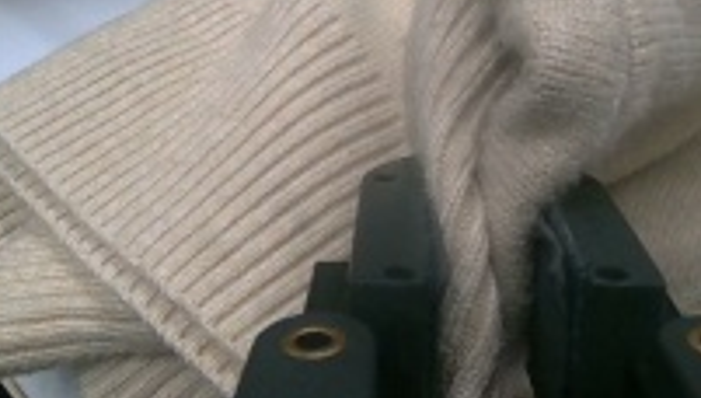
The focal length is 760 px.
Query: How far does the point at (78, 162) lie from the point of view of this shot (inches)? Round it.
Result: 6 inches
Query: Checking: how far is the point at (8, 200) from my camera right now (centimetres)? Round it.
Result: 17 centimetres
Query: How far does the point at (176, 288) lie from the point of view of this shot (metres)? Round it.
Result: 0.12 metres
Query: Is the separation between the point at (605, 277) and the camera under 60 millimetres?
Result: no
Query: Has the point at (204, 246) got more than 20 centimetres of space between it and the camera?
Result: no
